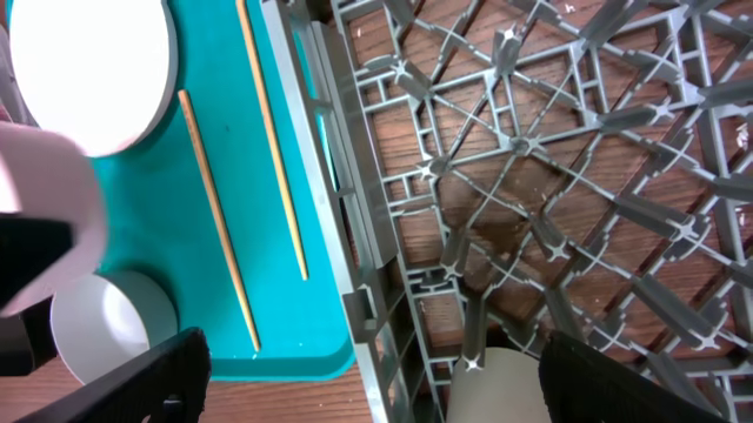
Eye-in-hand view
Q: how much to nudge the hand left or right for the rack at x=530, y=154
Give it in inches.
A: right 4.1 inches
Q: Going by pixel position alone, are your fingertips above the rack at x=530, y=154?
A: no
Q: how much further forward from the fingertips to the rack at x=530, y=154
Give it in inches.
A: about 7.0 inches
